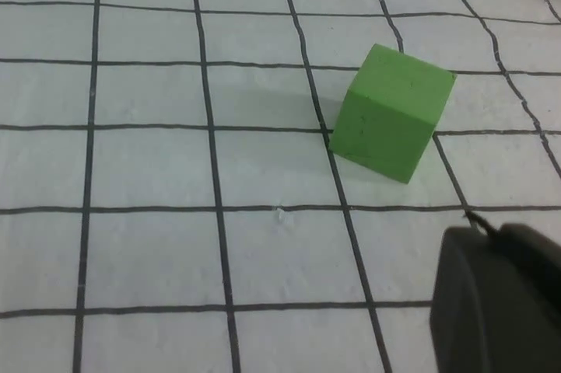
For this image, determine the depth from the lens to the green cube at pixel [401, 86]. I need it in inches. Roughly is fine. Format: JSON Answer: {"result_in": 10}
